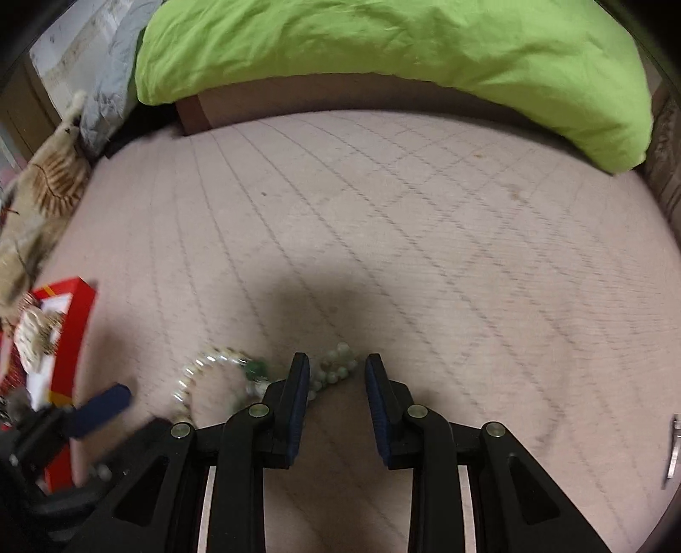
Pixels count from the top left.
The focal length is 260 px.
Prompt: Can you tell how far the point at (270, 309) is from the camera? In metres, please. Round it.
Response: about 0.15 metres

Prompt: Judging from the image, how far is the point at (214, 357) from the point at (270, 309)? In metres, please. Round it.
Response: about 0.05 metres

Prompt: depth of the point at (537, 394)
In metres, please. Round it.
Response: about 0.10 metres

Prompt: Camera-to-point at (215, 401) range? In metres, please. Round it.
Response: about 0.13 metres

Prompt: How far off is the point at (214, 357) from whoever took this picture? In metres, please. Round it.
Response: about 0.14 metres

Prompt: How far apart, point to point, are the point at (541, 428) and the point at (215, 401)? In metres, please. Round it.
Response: about 0.18 metres

